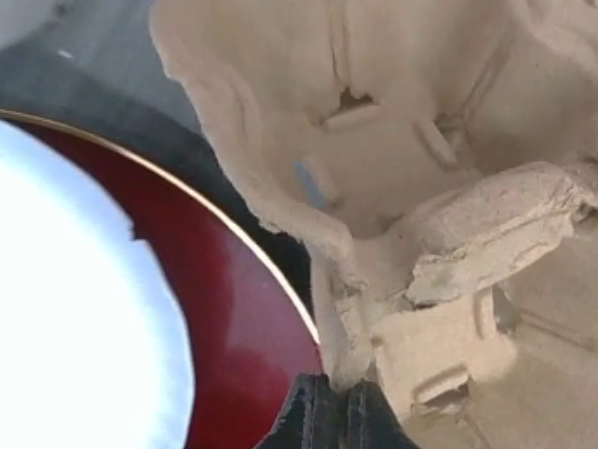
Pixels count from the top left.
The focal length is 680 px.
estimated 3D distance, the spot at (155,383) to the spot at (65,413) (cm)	6
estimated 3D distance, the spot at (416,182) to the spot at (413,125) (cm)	2
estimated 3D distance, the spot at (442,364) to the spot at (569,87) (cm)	9
